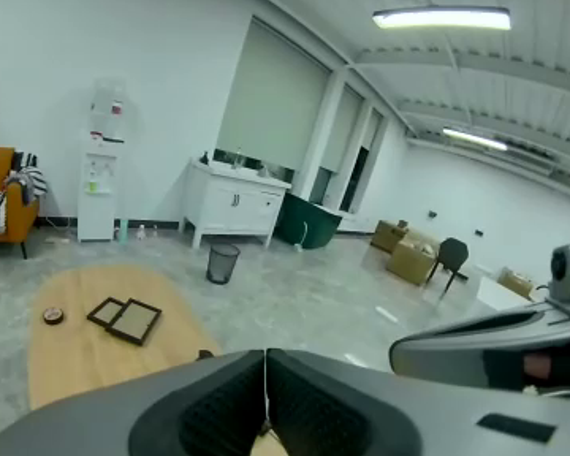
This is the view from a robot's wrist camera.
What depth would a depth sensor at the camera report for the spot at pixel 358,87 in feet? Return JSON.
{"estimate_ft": 11.8}

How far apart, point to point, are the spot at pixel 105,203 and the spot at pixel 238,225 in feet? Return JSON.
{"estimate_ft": 4.0}

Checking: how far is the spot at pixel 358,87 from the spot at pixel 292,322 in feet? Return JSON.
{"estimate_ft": 12.4}

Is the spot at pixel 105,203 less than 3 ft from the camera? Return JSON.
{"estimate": false}

